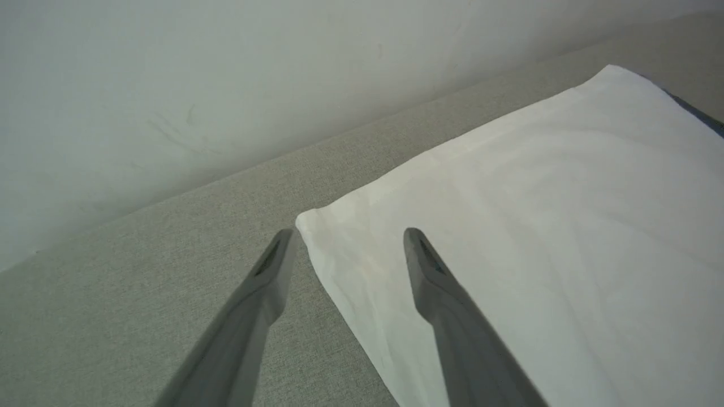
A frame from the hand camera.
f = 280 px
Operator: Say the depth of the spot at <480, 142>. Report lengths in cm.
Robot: I'd estimate 27.7 centimetres.
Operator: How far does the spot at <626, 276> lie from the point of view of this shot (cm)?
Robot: Approximately 19.9 centimetres.
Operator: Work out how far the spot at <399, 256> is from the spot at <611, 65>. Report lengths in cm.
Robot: I get 36.4 centimetres.
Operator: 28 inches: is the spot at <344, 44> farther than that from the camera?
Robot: no
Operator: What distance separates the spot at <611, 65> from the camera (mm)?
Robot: That's 326 millimetres.
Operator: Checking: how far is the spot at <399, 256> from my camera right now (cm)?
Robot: The spot at <399, 256> sits about 21.9 centimetres away.
